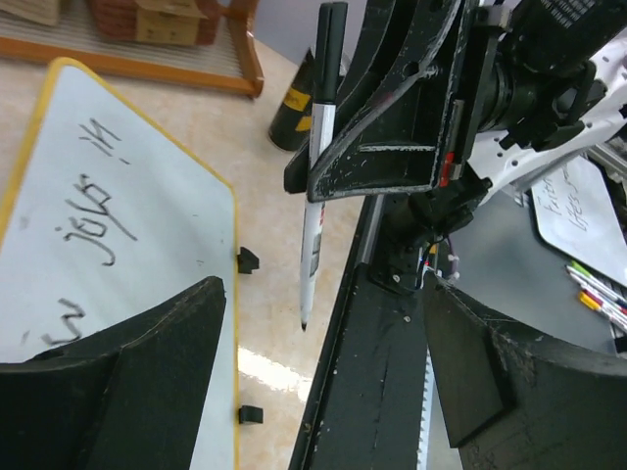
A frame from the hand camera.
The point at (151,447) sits 8.7 centimetres from the camera.
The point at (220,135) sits 50.4 centimetres from the camera.
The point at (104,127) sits 28.0 centimetres from the camera.
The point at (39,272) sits 21.2 centimetres from the camera.
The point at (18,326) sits 19.5 centimetres from the camera.
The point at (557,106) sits 28.2 centimetres from the camera.
